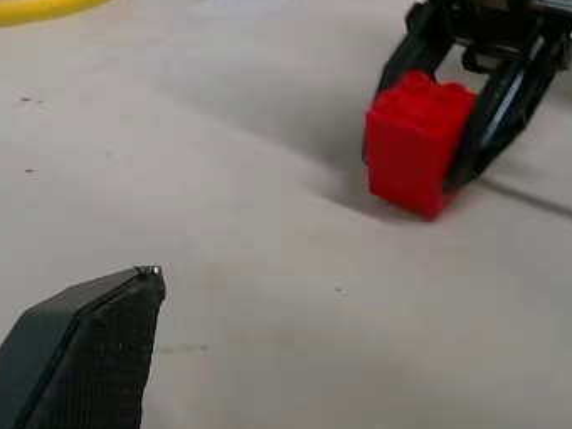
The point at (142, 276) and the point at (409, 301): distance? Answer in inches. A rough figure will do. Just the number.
5
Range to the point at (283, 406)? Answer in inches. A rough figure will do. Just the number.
7
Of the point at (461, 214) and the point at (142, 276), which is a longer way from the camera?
point at (461, 214)
